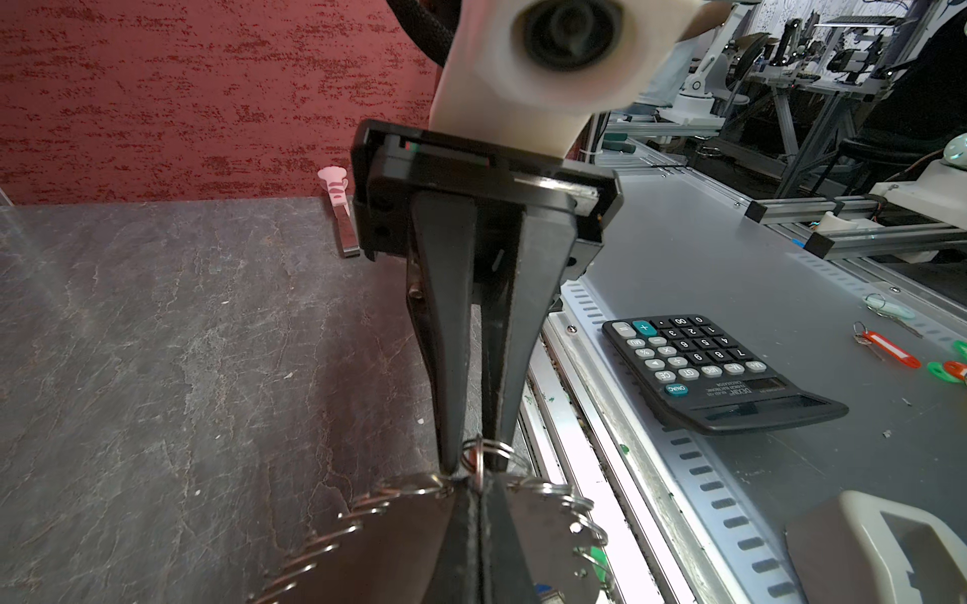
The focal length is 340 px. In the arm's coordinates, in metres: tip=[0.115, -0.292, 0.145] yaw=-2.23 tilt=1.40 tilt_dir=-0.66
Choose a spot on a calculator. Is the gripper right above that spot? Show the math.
Calculator: at (713, 388)
Spot straight below the gripper: below the image
Offset right in the image ≈ 0.190 m
Offset up in the image ≈ 0.129 m
Image right, in the arm's axes = (cos(yaw), sin(yaw)) = (cos(-2.23), sin(-2.23)) = (-0.612, -0.790)
Image up, in the arm's axes = (-sin(yaw), cos(yaw)) = (0.790, -0.612)
Move = offset right · image right + offset up · image up = 0.190 · (-0.612, -0.790) + 0.129 · (0.790, -0.612) = (-0.014, -0.229) m
New position = tip + move = (0.115, -0.292) + (-0.014, -0.229) = (0.101, -0.521) m
Distance to move = √((-0.014)² + (-0.229)²) = 0.229 m
Lined up (within 0.02 m)? 0.229 ≥ 0.02, so no
